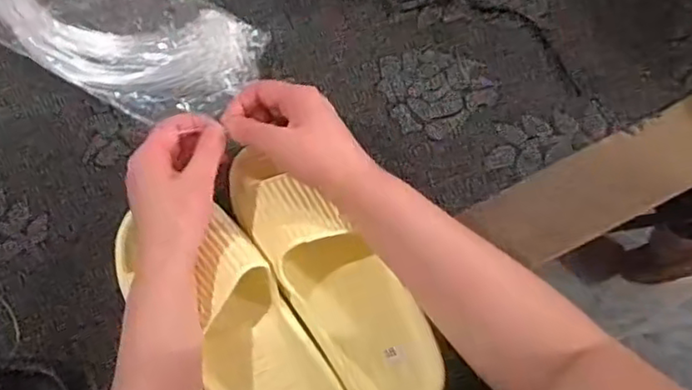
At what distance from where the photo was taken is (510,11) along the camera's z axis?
646 mm

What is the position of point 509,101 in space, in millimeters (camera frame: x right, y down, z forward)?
(146, -85, 615)

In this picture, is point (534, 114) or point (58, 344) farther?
point (534, 114)

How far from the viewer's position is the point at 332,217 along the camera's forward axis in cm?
51.7

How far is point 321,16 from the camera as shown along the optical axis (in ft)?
2.083

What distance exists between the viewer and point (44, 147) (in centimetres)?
57.5

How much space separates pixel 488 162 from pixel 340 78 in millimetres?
154

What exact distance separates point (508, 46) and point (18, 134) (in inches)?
18.11

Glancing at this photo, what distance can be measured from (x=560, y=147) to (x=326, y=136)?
233 mm

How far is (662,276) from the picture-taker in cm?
118.1

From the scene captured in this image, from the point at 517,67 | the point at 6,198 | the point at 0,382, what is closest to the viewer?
the point at 0,382

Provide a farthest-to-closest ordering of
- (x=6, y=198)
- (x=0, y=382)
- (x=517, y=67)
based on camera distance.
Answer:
1. (x=517, y=67)
2. (x=6, y=198)
3. (x=0, y=382)

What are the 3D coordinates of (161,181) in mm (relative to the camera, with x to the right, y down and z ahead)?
(-136, -10, 475)

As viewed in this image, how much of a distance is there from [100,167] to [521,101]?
1.266ft

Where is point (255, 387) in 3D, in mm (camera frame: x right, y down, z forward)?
(-71, 149, 506)

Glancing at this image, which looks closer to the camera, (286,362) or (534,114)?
(286,362)

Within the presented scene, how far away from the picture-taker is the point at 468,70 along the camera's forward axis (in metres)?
0.623

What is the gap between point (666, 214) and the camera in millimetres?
1143

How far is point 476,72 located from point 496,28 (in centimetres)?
5.2

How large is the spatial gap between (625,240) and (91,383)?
0.996 meters

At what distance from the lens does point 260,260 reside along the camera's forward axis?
49.1cm

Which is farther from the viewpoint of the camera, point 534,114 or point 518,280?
point 534,114

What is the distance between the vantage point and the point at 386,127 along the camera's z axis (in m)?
0.600
